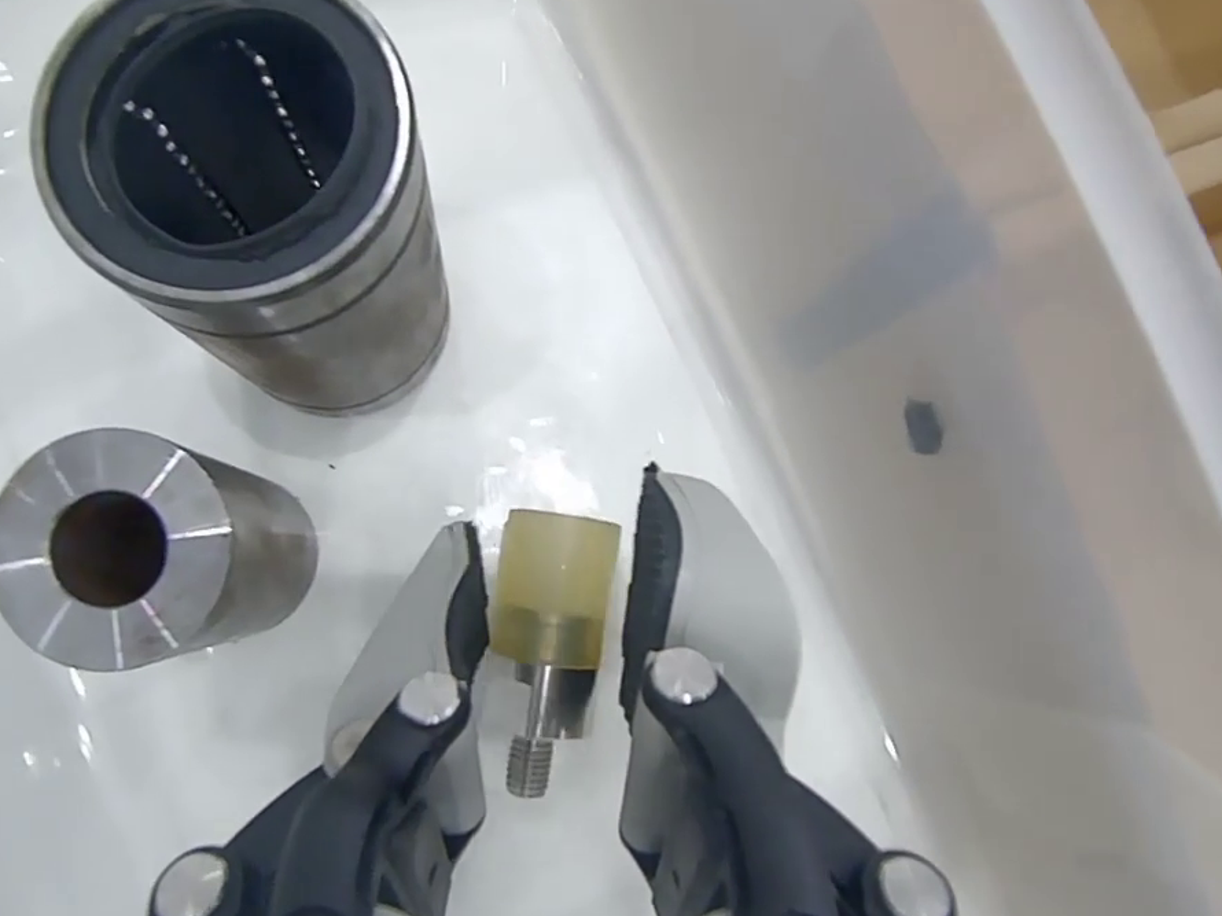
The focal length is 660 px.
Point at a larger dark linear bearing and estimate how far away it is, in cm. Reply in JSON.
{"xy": [224, 122], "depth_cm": 10.3}
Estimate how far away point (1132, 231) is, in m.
0.077
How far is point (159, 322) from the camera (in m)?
0.150
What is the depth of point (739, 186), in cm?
14.2
